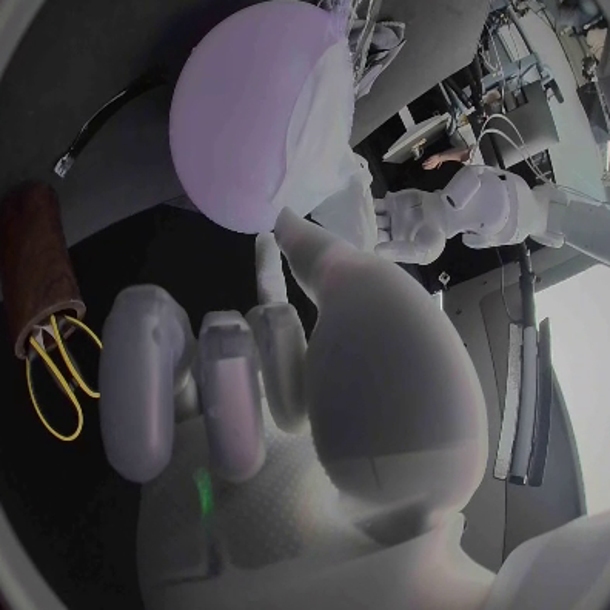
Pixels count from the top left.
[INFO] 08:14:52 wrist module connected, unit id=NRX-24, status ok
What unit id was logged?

NRX-24

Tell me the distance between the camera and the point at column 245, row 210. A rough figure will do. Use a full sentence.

The photo places the point at column 245, row 210 at a depth of 15 centimetres.

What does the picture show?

A pale robot hand reaches toward a rounded purple object, with another robot hand, a brown cylinder with yellow loops and a cluttered room around it.

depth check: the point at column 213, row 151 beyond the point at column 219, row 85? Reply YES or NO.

YES.

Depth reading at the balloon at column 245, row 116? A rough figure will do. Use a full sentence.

Measured from the camera, the balloon at column 245, row 116 is 10 centimetres away.

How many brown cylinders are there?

There is one brown cylinder.

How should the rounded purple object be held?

Gently, without squeezing hard

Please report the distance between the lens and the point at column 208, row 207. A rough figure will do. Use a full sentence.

The camera is separated from the point at column 208, row 207 by 15 centimetres.

